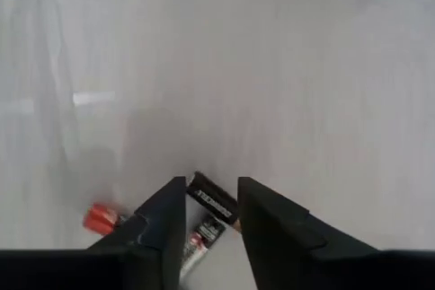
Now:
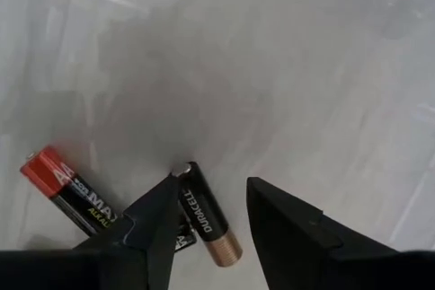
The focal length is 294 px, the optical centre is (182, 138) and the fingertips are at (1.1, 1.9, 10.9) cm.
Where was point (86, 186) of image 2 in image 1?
[125, 216]
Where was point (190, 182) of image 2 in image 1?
[198, 185]
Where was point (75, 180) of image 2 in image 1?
[119, 216]
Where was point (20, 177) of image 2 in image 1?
[81, 228]
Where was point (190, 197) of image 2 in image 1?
[202, 194]
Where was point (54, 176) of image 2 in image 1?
[106, 219]
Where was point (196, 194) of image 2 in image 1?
[207, 191]
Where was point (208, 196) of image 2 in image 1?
[218, 191]
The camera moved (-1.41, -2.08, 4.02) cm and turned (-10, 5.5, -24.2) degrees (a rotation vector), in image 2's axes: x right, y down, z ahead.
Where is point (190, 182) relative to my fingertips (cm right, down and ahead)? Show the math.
In image 1: (198, 185)
Lens distortion: small
Corrected for the turn = (198, 185) rotated by (10, -5.5, 24.2) degrees = (161, 131)
Disparity in y = 131 - 182 = -51 px
Pixels from centre = 131 - 138 = -7 px
Depth = (focal length * move down - pixels from centre * move ahead) / disparity = (294 * (-2.08) - (-7) * 4.02) / (-51) = (-611.52 - (-28.14)) / (-51) = -583.38 / (-51) = 11.4 cm
Right of the camera = (x - centre x) * depth / focal length = (190 - 182) * 11.4 / 294 = 0.3 cm
Down from the camera = (y - centre y) * depth / focal length = (182 - 138) * 11.4 / 294 = 1.7 cm
From the fingertips = (right, down, depth) - fingertips = (0.3, 1.7, 11.4) - (1.1, 1.9, 10.9) = (-0.8, -0.2, 0.5) cm
Would closing now pinch that exact spot? maybe
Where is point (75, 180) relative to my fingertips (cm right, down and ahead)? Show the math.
In image 1: (119, 216)
Lens distortion: small
Corrected for the turn = (119, 216) rotated by (10, -5.5, 24.2) degrees = (75, 127)
Disparity in y = 127 - 180 = -53 px
Pixels from centre = 127 - 138 = -11 px
Depth = (focal length * move down - pixels from centre * move ahead) / disparity = (294 * (-2.08) - (-11) * 4.02) / (-53) = (-611.52 - (-44.22)) / (-53) = -567.3 / (-53) = 10.7 cm
Right of the camera = (x - centre x) * depth / focal length = (75 - 182) * 10.7 / 294 = -3.9 cm
Down from the camera = (y - centre y) * depth / focal length = (180 - 138) * 10.7 / 294 = 1.5 cm
From the fingertips = (right, down, depth) - fingertips = (-3.9, 1.5, 10.7) - (1.1, 1.9, 10.9) = (-5.0, -0.4, -0.2) cm
Would closing now pinch that exact spot? maybe
